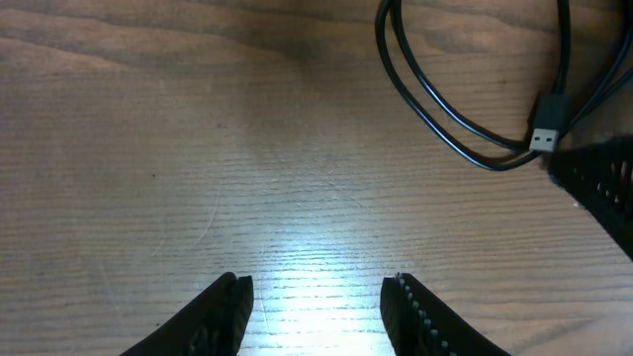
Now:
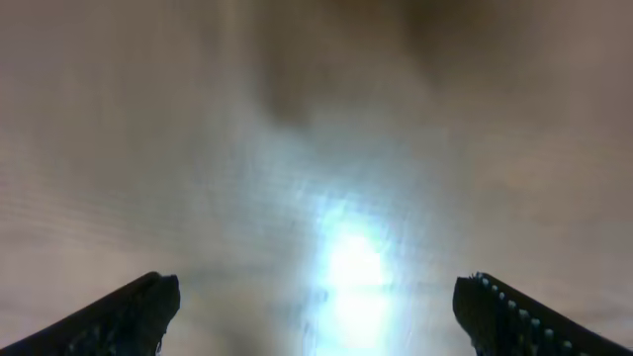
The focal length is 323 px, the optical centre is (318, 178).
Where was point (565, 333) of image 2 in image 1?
on the gripper
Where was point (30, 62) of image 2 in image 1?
out of view
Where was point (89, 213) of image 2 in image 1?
out of view
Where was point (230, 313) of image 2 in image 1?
out of view
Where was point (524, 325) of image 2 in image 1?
on the gripper
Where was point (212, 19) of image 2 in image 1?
[40, 145]
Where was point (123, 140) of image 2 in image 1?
out of view
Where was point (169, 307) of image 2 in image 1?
on the gripper
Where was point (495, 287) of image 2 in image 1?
on the gripper
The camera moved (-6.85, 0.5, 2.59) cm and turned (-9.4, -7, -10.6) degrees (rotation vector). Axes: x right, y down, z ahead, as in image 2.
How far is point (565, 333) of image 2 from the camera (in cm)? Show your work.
Match in image 1: it moves with the camera, so can't triangulate
Depth ≈ 6.3 cm
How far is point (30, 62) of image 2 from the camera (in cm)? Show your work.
Match in image 1: out of view, so can't triangulate
Depth ≈ 16.8 cm
